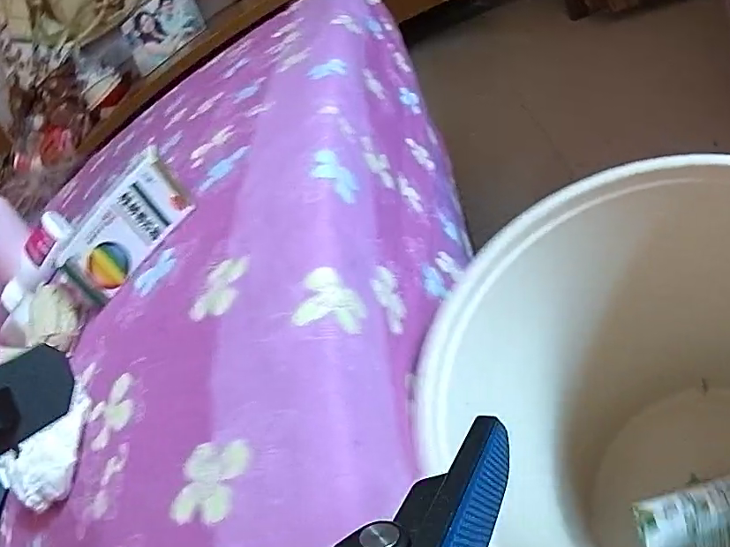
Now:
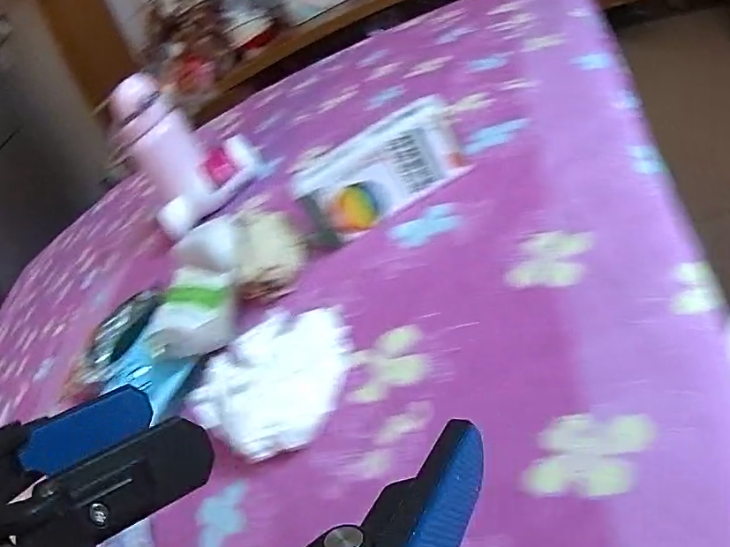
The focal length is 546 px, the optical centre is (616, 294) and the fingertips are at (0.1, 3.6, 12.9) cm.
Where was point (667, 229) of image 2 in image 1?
[318, 235]
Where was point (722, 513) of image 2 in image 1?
[296, 538]
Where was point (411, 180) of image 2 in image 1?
[148, 229]
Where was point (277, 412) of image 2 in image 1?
[39, 467]
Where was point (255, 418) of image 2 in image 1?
[27, 474]
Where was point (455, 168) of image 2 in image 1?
[182, 210]
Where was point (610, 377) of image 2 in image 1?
[230, 402]
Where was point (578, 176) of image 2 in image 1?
[261, 196]
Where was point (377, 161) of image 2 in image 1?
[113, 218]
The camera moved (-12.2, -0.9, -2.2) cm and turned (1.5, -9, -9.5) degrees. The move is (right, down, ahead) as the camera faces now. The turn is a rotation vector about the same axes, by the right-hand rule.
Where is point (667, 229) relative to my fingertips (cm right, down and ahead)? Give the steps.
Match in image 1: (318, 235)
Lens distortion: too large to triangulate
Depth by eye: about 26.3 cm
Right of the camera = (x - centre x) * depth / focal length = (667 - 616) * 26.3 / 546 = 2.5 cm
Down from the camera = (y - centre y) * depth / focal length = (229 - 294) * 26.3 / 546 = -3.1 cm
From the fingertips = (right, down, depth) - fingertips = (2.5, -3.1, 26.3) - (0.1, 3.6, 12.9) = (2.4, -6.7, 13.4) cm
Between the fingers? no
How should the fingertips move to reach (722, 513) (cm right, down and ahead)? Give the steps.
Match in image 1: (296, 538)
Lens distortion: too large to triangulate
Depth by eye: about 16.6 cm
Right of the camera: about 3.5 cm
Down from the camera: about 7.2 cm
From the fingertips = (right, down, depth) - fingertips = (3.5, 7.2, 16.6) - (0.1, 3.6, 12.9) = (3.4, 3.6, 3.7) cm
Between the fingers? no
